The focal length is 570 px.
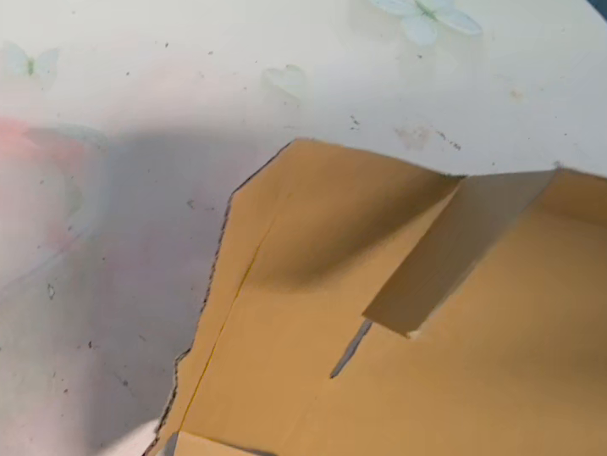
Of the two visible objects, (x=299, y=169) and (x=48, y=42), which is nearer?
(x=299, y=169)

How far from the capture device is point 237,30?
1.569 ft

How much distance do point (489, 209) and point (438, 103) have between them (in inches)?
14.16

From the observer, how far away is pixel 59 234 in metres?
0.312

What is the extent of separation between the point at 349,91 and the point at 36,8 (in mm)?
252

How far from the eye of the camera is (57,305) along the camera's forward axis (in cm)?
28.9

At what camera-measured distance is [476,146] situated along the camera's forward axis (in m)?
0.516

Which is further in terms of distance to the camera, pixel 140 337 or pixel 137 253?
pixel 137 253

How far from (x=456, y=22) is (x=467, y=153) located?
0.158m

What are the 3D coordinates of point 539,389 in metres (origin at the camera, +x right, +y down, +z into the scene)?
(0.086, 0.060, 0.265)

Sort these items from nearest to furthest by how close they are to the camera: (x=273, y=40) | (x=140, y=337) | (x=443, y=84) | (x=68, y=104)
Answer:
(x=140, y=337) → (x=68, y=104) → (x=273, y=40) → (x=443, y=84)

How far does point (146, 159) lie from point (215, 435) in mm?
174

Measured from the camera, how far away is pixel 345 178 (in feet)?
0.656

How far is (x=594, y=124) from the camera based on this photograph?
0.595m

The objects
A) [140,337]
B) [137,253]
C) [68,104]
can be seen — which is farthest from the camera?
[68,104]

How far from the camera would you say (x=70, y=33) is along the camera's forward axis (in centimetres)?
40.1

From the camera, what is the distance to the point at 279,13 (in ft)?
1.682

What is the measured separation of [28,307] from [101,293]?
0.042 m

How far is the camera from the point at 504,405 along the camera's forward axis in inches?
10.66

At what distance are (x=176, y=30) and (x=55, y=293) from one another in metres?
0.241

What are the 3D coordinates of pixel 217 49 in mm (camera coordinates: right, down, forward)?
(-70, -130, 457)

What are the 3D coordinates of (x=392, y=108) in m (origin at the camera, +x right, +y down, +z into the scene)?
(0.061, -0.086, 0.501)

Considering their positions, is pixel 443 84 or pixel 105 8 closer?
pixel 105 8
